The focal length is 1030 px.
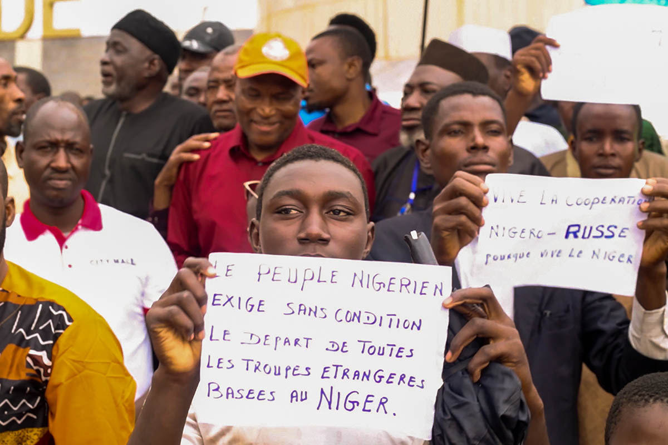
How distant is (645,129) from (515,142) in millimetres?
767

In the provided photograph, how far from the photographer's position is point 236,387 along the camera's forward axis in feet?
8.31

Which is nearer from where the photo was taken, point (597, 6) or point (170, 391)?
point (170, 391)

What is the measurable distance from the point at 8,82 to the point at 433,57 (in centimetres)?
265

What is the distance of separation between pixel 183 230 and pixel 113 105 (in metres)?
1.60

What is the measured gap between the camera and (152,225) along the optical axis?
15.8 ft

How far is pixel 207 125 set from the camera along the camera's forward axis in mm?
6191

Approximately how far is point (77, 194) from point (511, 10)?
481cm

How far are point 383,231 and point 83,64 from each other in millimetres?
12547

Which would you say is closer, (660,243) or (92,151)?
(660,243)

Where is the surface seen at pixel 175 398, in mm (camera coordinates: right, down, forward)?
(-371, 412, 2402)

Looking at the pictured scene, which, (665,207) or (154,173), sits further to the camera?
(154,173)

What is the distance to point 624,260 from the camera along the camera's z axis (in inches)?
137

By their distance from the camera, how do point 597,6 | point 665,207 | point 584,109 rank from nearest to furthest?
point 665,207
point 597,6
point 584,109

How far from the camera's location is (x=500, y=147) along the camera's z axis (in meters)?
4.11

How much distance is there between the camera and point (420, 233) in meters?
2.81

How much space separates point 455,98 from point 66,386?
2.15 meters

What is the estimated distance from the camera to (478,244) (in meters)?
3.48

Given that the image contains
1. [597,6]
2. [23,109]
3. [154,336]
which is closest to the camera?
[154,336]

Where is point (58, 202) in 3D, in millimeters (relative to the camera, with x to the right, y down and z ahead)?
(-1249, -90, 4664)

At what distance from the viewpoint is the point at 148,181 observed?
5887mm

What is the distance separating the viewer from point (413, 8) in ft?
27.8

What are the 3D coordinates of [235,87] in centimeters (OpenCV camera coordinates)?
(-51, -71, 539)
